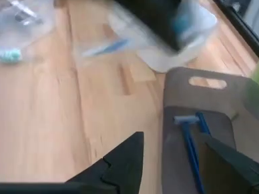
1. Suppose you drive the end effector forward by 100 mm. Would you still come up short of the blue razor @ (x=191, y=152)? Reply YES or NO.
YES
2. In the wrist camera image, what side-to-side and up-down translation aligns the tool tip with the blue razor @ (x=191, y=152)?
43 mm right, then 122 mm down
